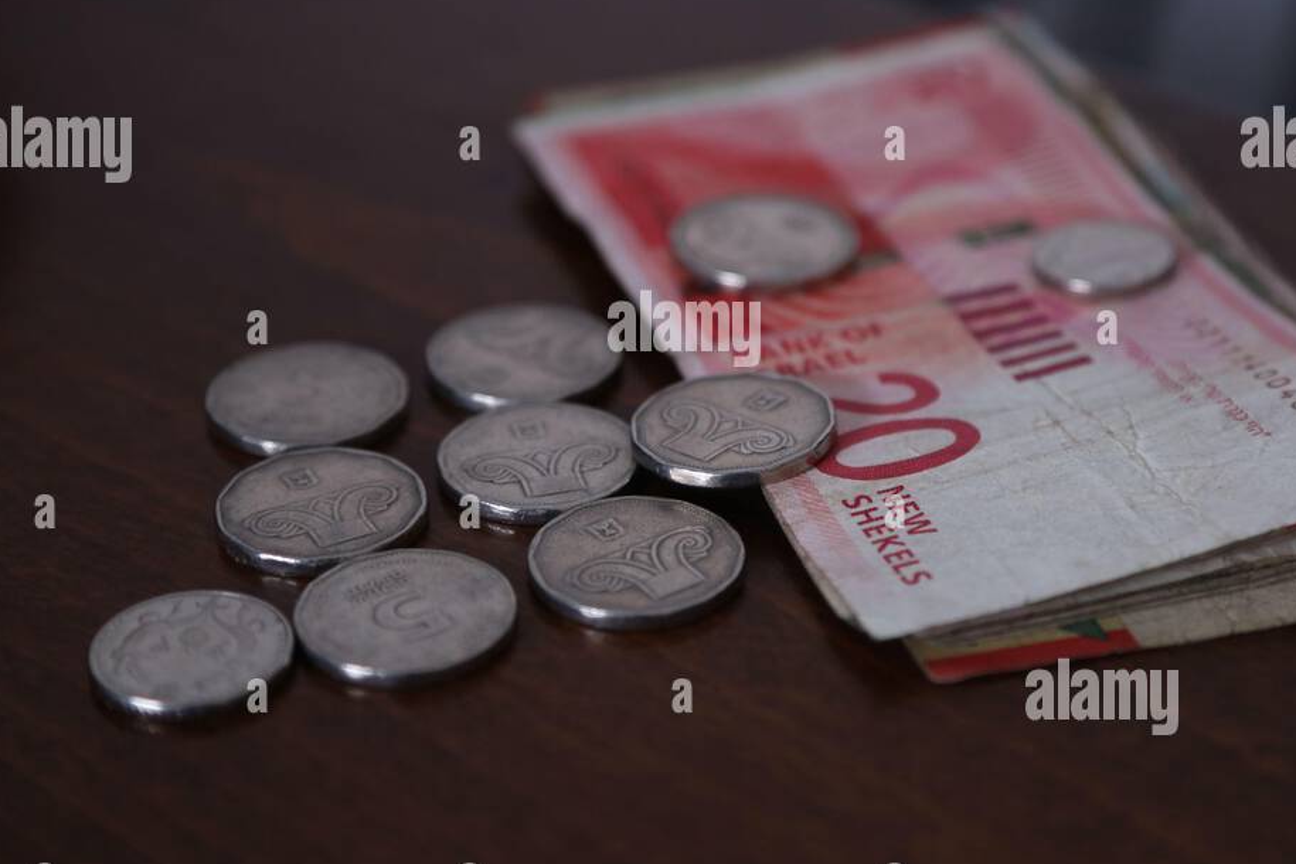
(1) What is the longest dimension of the coin with embossed design at pixel (405, 618), in inches? Tell me briefly.
Solution: Roughly 0.9 in.
(2) From end to end, how long is the silver coin at pixel (635, 563), in inches? Tell me briefly.
Solution: I make the silver coin at pixel (635, 563) about 0.9 in.
